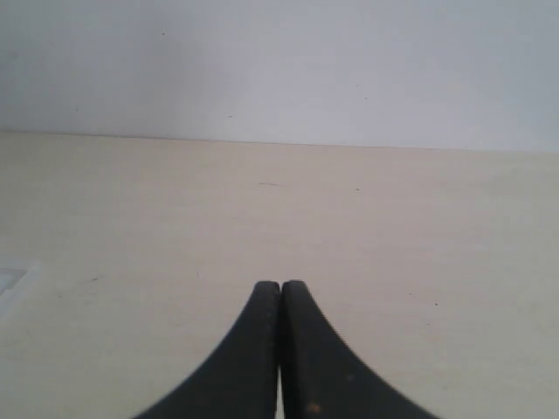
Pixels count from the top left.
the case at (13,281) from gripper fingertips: 39 cm.
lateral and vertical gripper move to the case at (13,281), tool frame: Left 25 cm; down 15 cm.
